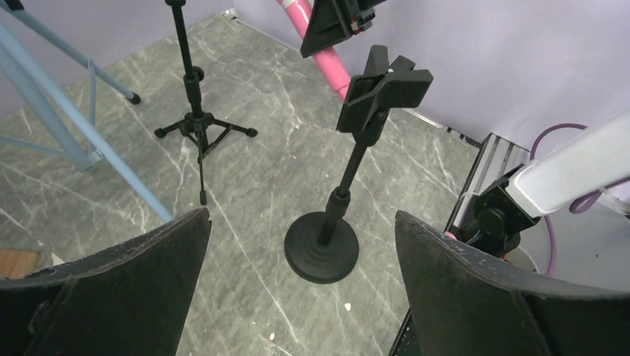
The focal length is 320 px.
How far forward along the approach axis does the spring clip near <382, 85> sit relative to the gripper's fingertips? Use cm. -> 9.7 cm
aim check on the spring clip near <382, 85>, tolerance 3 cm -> nope
